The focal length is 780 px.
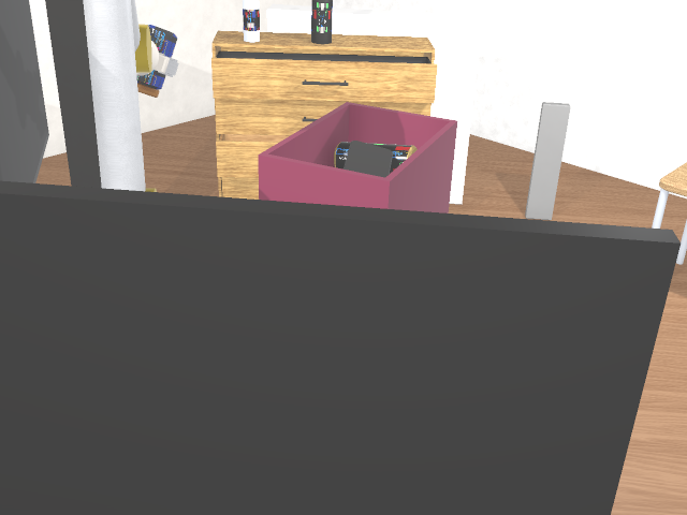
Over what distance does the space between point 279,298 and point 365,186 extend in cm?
53.9

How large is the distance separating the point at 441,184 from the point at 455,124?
0.099m

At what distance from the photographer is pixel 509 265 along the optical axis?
0.506 metres

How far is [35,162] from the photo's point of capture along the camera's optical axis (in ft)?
4.115

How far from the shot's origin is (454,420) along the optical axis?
56.8 centimetres

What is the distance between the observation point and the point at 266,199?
1.134 m

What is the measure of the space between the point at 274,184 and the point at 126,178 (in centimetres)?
20.4

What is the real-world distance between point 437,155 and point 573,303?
0.726 meters

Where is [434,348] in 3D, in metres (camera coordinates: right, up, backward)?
(0.063, -0.063, -0.541)

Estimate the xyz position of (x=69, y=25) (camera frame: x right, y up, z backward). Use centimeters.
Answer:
(-82.8, 70.2, -239.3)

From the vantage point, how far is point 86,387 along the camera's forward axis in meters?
0.589

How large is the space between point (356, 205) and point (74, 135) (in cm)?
176.0

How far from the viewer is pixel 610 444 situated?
56.4 cm

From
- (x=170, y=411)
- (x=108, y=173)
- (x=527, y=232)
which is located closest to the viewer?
(x=527, y=232)

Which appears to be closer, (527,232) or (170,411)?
(527,232)

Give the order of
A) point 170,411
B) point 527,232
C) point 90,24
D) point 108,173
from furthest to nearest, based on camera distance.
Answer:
point 108,173 > point 90,24 > point 170,411 > point 527,232

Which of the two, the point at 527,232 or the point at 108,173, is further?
the point at 108,173

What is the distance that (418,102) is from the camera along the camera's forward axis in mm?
2799

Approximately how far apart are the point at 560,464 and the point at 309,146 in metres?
0.763

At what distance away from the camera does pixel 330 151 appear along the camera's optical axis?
1308 mm

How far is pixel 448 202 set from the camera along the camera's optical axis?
4.393ft

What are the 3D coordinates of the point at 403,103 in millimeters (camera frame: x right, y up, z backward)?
(218, 563, -2861)
